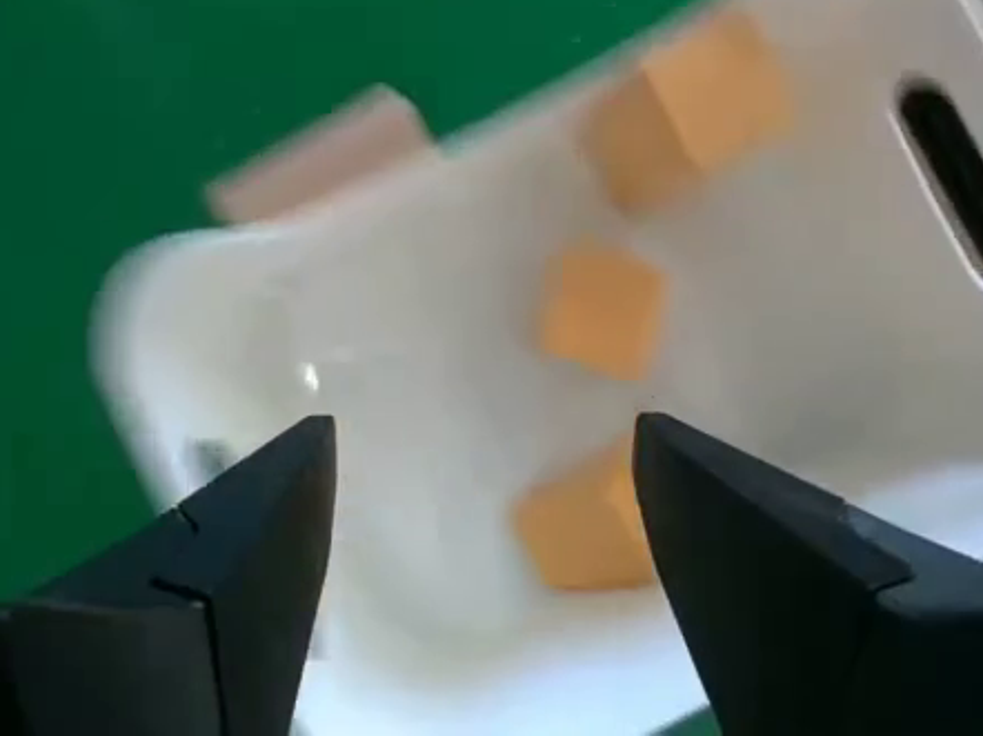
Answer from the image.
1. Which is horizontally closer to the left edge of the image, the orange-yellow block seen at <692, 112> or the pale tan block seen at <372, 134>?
the pale tan block
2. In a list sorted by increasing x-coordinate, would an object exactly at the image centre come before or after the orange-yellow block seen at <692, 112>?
before
